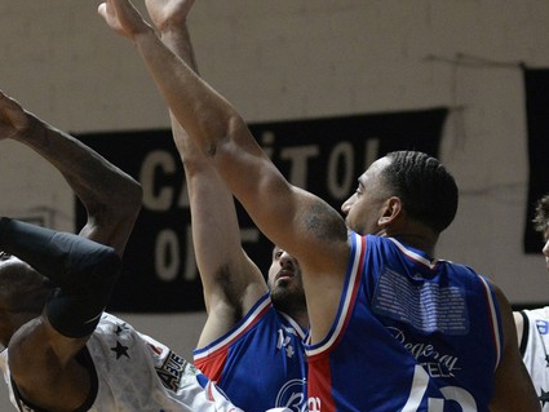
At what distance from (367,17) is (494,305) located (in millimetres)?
6975

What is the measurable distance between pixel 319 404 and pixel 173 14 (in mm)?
1542

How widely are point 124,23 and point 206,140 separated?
0.54 metres

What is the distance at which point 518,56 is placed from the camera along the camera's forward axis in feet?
32.4

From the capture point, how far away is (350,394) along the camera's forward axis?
329 centimetres

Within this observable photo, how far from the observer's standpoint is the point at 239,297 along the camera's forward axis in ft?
15.9

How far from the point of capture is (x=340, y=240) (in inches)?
130

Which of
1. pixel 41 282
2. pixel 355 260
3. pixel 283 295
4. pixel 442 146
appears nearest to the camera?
pixel 355 260

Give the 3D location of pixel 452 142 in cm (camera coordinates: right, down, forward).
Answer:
(140, -50, 993)

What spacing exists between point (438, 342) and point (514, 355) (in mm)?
385

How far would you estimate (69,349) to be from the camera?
355 centimetres

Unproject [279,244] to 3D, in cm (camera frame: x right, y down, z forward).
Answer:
(1, 10, 335)

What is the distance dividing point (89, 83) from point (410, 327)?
8035 mm

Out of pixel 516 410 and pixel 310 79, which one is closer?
pixel 516 410

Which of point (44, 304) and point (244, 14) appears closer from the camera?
point (44, 304)

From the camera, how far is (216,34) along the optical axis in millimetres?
10649

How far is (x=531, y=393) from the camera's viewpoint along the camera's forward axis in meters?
3.72

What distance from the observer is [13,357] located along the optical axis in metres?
3.58

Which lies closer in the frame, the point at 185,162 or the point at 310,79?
the point at 185,162

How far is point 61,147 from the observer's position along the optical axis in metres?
4.15

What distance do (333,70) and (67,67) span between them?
2.44 m

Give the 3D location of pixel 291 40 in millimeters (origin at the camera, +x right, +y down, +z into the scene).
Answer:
(138, -1366, 10436)

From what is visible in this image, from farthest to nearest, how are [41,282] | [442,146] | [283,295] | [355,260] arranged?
[442,146], [283,295], [41,282], [355,260]
